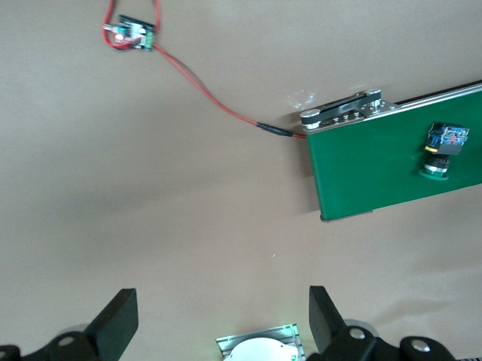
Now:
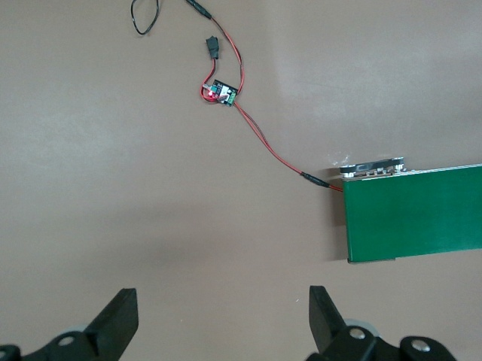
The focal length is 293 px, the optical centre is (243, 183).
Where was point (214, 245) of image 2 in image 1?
[174, 217]
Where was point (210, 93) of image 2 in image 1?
[118, 37]
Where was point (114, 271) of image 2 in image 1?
[75, 258]
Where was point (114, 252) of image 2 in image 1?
[67, 241]
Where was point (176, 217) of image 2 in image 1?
[123, 196]
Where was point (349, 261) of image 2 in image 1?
[323, 219]
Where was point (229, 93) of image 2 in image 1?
[144, 34]
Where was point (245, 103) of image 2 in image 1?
[170, 43]
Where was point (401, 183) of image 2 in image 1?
[378, 127]
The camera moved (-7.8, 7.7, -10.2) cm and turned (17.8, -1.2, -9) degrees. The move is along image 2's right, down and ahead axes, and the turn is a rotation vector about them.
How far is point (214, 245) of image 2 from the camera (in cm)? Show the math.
Same point in image 1: (174, 217)
Lens distortion: small
Without the rotation = (174, 217) rotated by (-17.8, 1.2, 9) degrees = (163, 303)
Shift in y = 303 - 245 = 58 px
Pixels from centre = 303 - 183 = 120 px
Depth = (focal length * move down - pixels from centre * move ahead) / shift = (293 * 7.7 - 120 * (-10.2)) / 58 = (2256.1 - (-1224)) / 58 = 3480.1 / 58 = 60.0 cm
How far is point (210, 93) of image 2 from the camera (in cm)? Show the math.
Same point in image 1: (118, 37)
Lens distortion: small
Without the rotation = (118, 37) rotated by (-17.8, 1.2, 9) degrees = (152, 124)
Shift in x = 152 - 210 = -58 px
Pixels from centre = 152 - 243 = -91 px
Depth = (focal length * move right - pixels from centre * move ahead) / shift = (293 * (-7.8) - (-91) * (-10.2)) / (-58) = (-2285.4 - 928.2) / (-58) = -3213.6 / (-58) = 55.4 cm
